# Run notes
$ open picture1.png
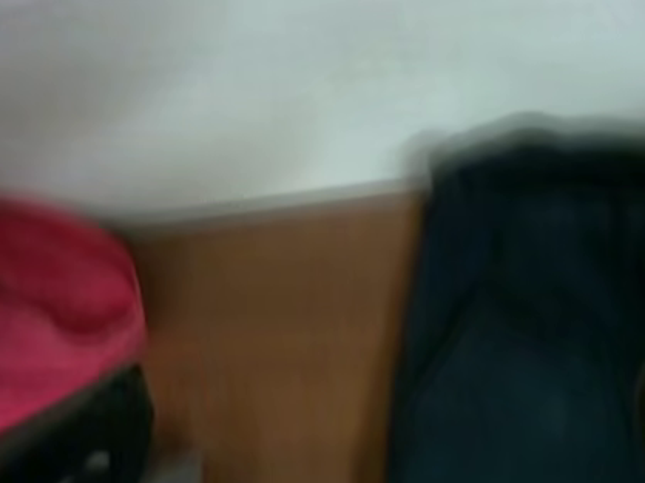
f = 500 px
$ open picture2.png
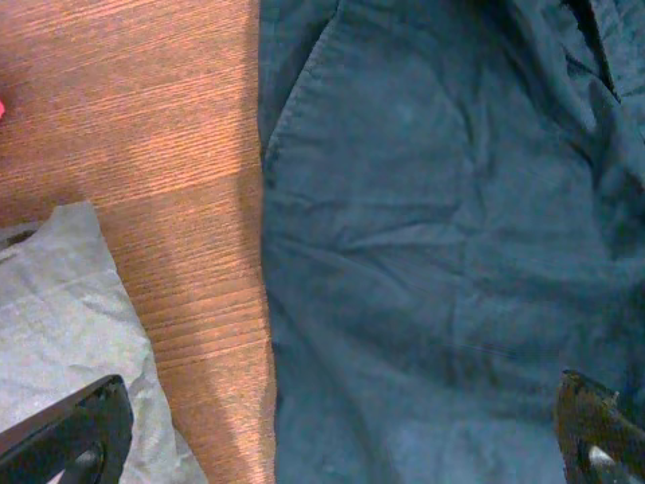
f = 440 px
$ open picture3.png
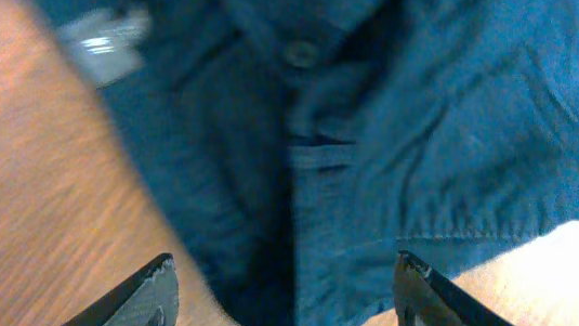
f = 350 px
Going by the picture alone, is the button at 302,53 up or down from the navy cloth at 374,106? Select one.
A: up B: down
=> A
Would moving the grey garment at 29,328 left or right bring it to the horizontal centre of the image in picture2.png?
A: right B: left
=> A
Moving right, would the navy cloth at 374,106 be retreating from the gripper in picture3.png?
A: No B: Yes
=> B
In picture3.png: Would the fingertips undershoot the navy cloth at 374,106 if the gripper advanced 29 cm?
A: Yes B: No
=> B
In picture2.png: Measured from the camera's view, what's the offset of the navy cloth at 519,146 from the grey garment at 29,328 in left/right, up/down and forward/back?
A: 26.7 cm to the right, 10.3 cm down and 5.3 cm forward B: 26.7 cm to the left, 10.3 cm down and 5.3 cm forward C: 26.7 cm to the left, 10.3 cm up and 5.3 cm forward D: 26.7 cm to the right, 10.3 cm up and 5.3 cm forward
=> D
